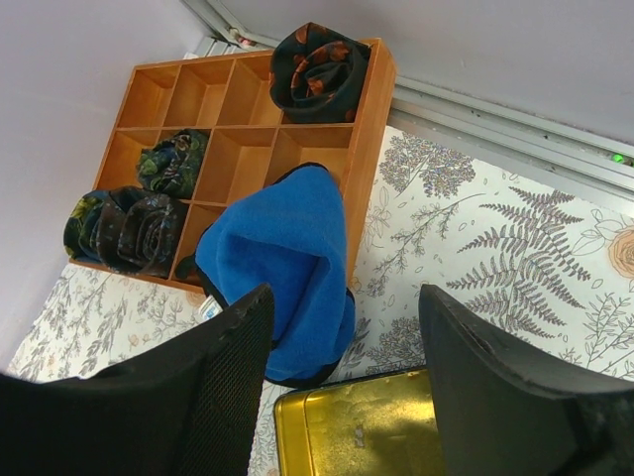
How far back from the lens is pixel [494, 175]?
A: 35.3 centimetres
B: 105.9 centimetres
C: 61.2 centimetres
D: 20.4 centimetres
A
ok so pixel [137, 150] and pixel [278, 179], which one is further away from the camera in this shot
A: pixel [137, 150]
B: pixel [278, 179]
A
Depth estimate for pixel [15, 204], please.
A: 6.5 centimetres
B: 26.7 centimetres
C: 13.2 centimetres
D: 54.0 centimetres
D
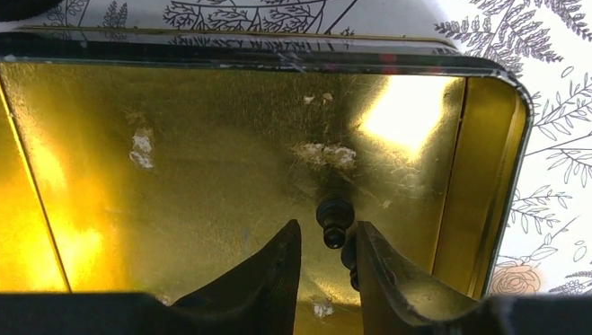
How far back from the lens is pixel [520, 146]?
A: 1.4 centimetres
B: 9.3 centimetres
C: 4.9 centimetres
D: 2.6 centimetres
B
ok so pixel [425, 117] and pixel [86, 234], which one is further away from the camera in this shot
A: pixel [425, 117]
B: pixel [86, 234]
B
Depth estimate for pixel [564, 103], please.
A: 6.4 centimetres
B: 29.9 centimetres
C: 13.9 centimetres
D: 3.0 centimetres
C
